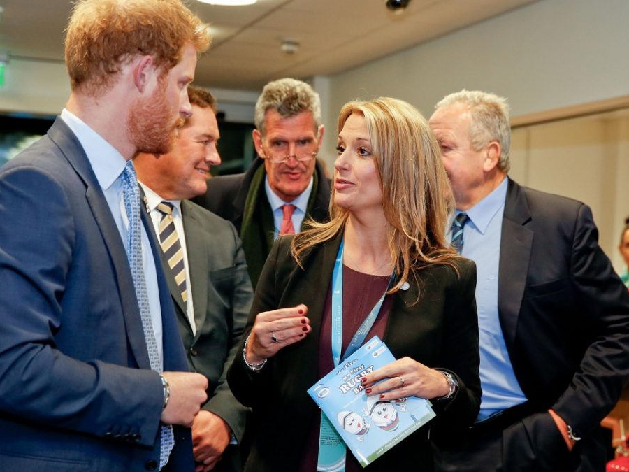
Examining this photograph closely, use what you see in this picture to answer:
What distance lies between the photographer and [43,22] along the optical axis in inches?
264

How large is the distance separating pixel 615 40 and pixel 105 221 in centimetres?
462

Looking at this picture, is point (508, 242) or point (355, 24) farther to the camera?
point (355, 24)

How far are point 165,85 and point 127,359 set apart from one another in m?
0.55

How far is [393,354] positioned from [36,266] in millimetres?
898

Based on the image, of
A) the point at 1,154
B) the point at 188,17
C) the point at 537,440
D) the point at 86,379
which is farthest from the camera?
the point at 1,154

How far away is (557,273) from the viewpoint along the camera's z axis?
261 centimetres

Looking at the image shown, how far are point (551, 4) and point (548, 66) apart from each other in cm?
43

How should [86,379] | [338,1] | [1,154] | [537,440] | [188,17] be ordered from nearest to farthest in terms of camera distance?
[86,379] < [188,17] < [537,440] < [338,1] < [1,154]

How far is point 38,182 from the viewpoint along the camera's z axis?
1429 mm

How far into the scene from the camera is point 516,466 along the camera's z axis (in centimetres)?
255

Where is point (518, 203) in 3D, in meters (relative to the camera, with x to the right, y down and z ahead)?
(0.68, -0.11, 2.75)

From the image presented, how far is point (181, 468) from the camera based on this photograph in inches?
68.5

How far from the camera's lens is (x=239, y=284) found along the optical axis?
270cm

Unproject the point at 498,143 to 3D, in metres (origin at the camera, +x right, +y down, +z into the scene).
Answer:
(0.65, -0.33, 2.90)

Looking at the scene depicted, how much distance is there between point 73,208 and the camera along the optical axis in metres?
1.47

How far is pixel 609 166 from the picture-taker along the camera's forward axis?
904 cm

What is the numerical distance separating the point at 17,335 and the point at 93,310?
0.16 m

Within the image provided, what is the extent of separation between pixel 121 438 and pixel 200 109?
1615 millimetres

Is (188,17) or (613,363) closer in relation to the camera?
(188,17)

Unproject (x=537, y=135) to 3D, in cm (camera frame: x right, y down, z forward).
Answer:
(236, -107, 872)

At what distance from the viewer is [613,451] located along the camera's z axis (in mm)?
5595
